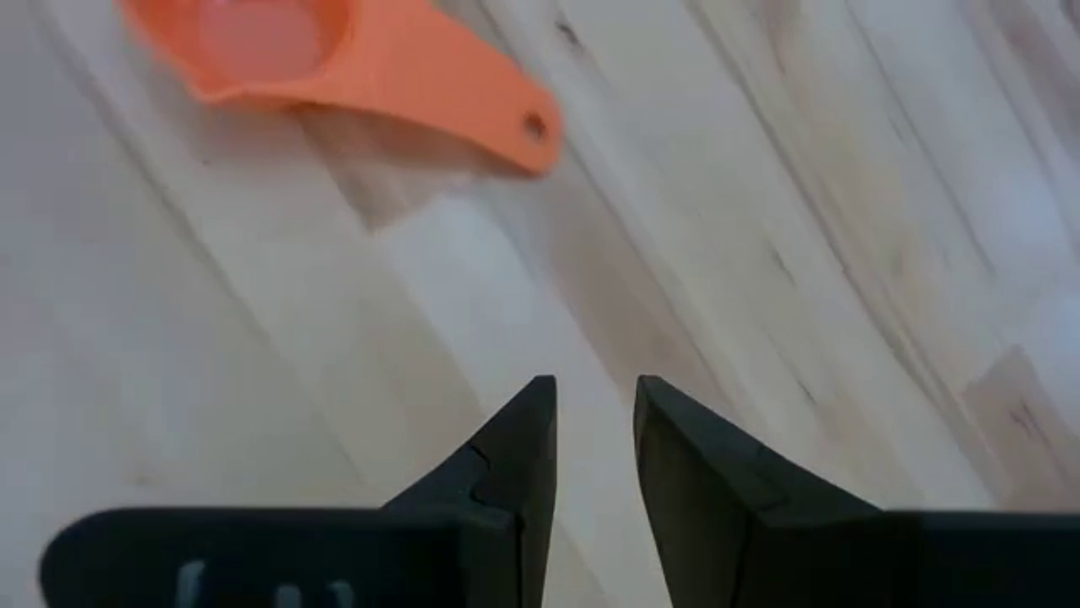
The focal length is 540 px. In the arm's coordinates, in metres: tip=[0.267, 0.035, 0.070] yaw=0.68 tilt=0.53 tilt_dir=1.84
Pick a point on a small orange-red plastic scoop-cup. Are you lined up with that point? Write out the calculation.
Small orange-red plastic scoop-cup: at (373, 56)
Where the gripper would land: (524, 388)
Offset right in the picture ≈ -0.052 m
Offset up in the picture ≈ 0.098 m
Picture right, in the arm's axes = (cos(yaw), sin(yaw)) = (cos(0.68), sin(0.68)) = (0.778, 0.629)
Picture up, in the arm's axes = (-sin(yaw), cos(yaw)) = (-0.629, 0.778)
Move = offset right × picture right + offset up × picture up = -0.052 × (0.778, 0.629) + 0.098 × (-0.629, 0.778) = (-0.102, 0.044) m
Goal = tip + move = (0.267, 0.035) + (-0.102, 0.044) = (0.165, 0.079) m
Distance to move = √((-0.102)² + 0.044²) = 0.111 m
Lined up (within 0.02 m)? 0.111 ≥ 0.02, so no
